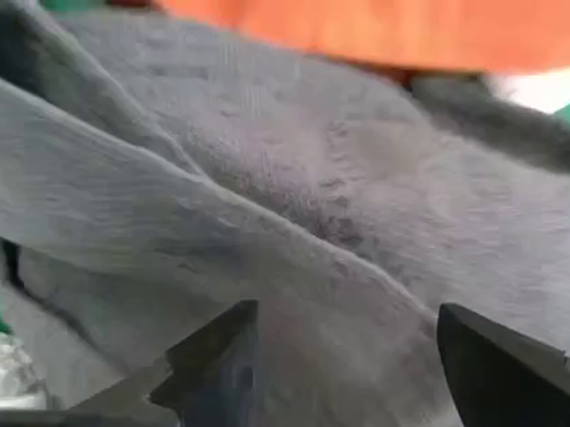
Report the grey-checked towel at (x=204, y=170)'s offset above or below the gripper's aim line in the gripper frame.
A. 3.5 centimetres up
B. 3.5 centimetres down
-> A
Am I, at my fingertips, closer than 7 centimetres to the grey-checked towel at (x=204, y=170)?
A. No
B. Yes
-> B
